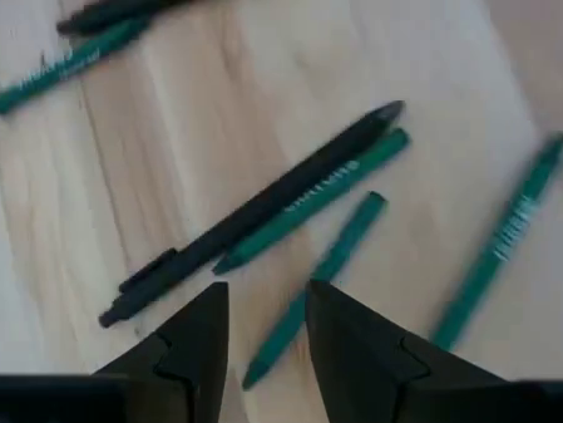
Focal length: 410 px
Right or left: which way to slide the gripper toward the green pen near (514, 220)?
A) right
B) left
A)
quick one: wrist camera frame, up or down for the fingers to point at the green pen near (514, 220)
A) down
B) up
B)
